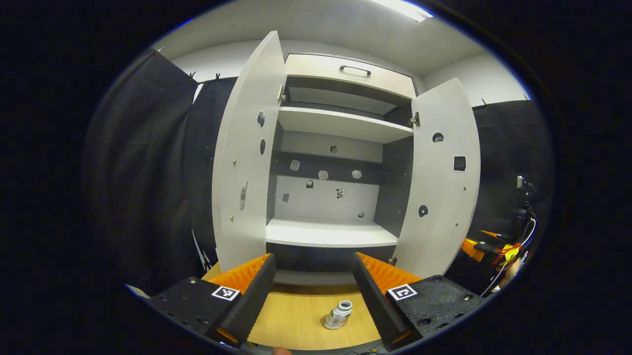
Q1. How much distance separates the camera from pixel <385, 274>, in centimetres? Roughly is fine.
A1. Pixel <385, 274> sits about 9 cm away.

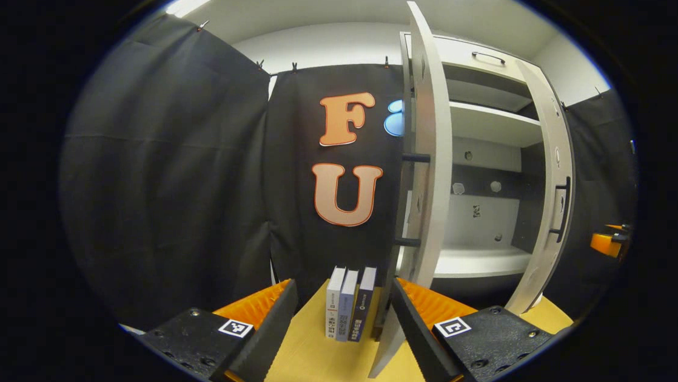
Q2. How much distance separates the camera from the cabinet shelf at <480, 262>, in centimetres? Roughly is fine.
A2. The cabinet shelf at <480, 262> sits about 41 cm away.

